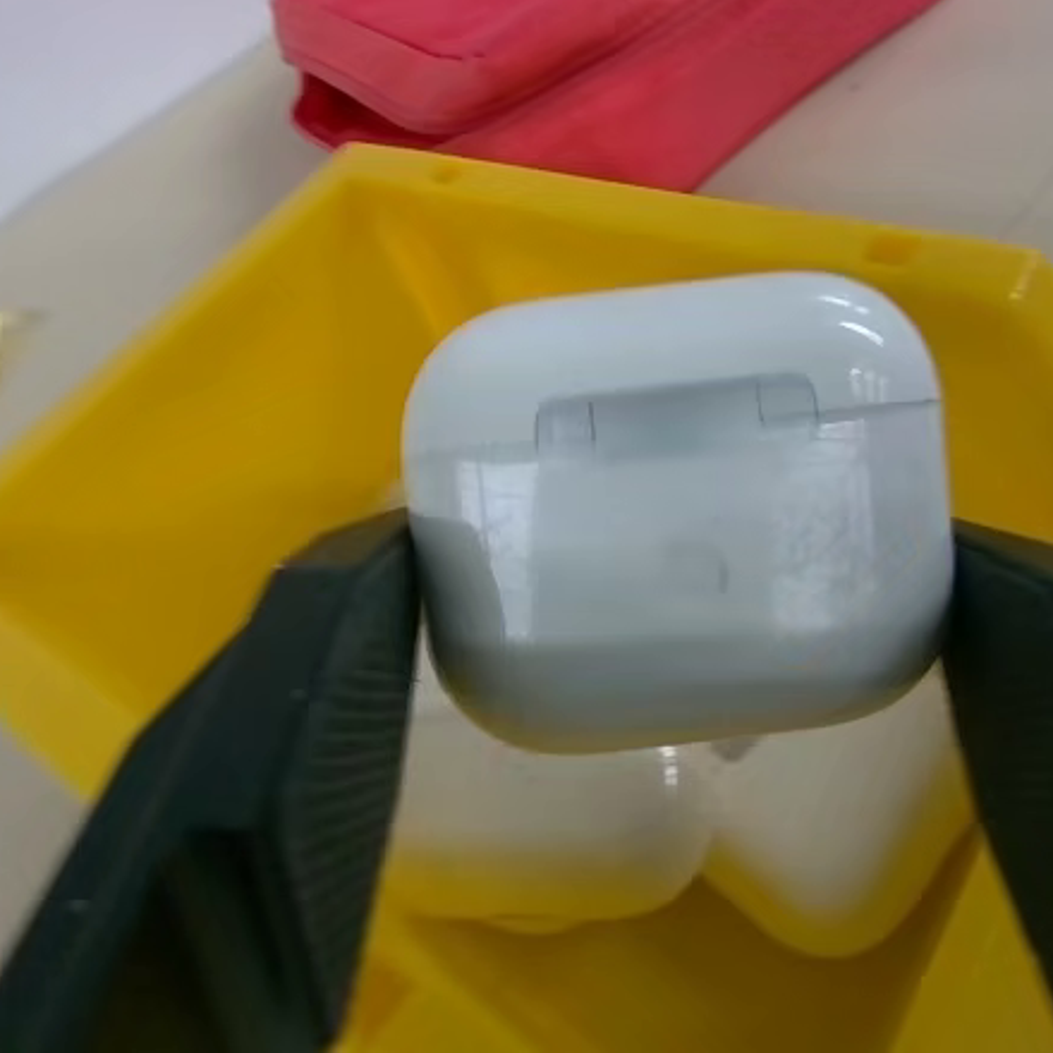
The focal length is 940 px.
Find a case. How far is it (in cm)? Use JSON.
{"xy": [673, 501], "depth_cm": 8.6}
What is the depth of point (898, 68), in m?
0.31
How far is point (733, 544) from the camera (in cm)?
8.5
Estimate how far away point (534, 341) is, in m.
0.09
